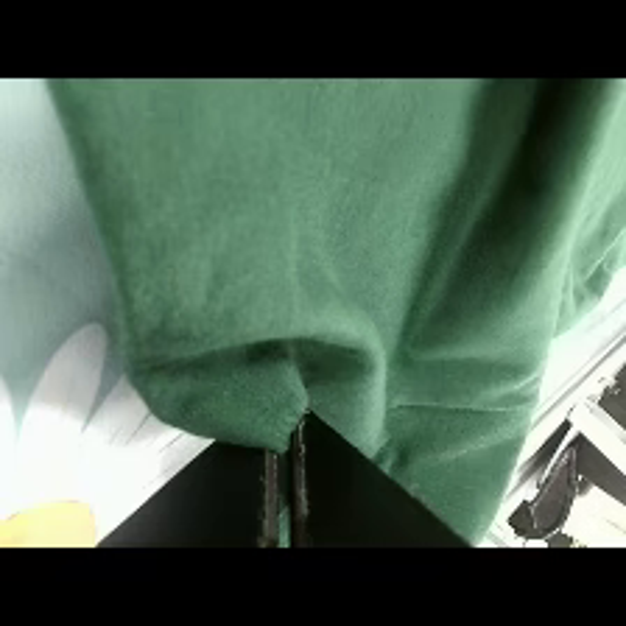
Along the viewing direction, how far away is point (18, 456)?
0.119 meters
